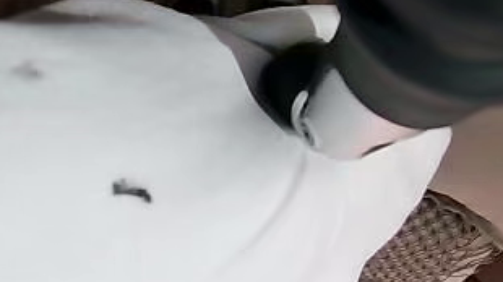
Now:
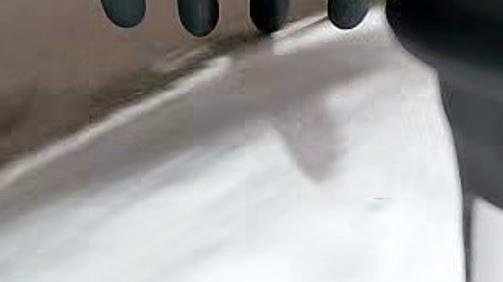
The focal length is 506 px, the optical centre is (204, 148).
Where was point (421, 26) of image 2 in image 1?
on the gripper
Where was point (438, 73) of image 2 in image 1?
on the gripper
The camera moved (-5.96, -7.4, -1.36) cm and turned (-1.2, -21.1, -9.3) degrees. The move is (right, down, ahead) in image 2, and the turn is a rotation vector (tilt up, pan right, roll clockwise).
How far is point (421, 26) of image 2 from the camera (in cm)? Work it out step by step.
Same point in image 1: it moves with the camera, so can't triangulate
Estimated depth: about 8.1 cm
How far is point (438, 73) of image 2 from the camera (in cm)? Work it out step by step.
Same point in image 1: it moves with the camera, so can't triangulate
Estimated depth: about 8.5 cm
